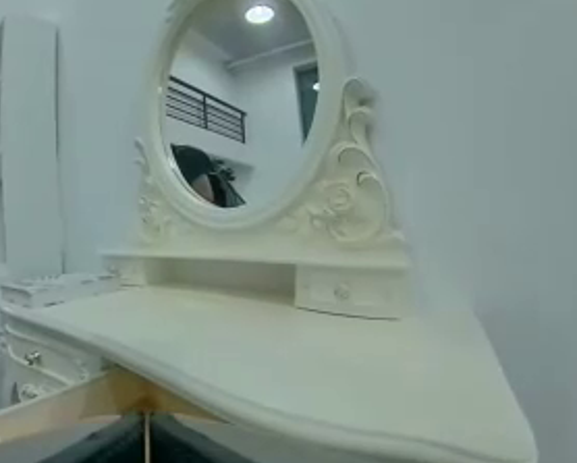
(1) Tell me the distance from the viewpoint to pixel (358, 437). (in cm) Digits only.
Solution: 20.8
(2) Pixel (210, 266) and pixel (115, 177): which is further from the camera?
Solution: pixel (115, 177)
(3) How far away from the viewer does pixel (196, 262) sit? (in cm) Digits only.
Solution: 65.7
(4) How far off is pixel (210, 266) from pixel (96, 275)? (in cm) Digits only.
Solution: 26.9
